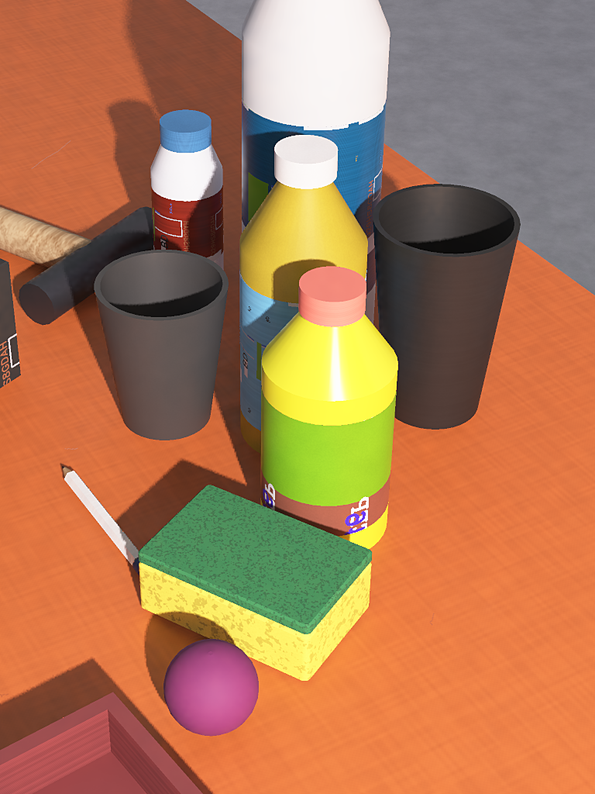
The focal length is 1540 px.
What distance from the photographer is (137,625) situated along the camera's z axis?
0.698 metres

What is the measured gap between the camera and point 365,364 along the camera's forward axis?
26.92 inches

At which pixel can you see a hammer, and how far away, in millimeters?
[68, 258], 905 millimeters

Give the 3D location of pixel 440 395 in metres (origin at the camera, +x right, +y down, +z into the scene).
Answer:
(0.075, -0.001, 0.805)

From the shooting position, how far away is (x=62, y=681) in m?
0.669

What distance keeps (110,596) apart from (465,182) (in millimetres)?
1996

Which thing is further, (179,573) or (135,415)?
(135,415)

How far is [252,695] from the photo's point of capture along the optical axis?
63.1 cm

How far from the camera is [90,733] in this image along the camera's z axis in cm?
62.0

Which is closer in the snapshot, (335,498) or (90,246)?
(335,498)

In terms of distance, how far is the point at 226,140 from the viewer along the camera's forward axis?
109.1cm

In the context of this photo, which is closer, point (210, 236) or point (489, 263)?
point (489, 263)

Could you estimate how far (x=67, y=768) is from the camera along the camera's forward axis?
24.47 inches

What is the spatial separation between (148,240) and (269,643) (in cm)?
35.1

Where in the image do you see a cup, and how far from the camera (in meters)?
[441, 295], 0.761 meters

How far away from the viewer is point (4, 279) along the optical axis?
81.2cm

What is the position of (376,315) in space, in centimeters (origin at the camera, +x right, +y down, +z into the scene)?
(4.7, -4.8, 91.1)

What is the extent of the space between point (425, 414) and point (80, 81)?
1.610ft

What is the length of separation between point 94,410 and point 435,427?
0.184 m
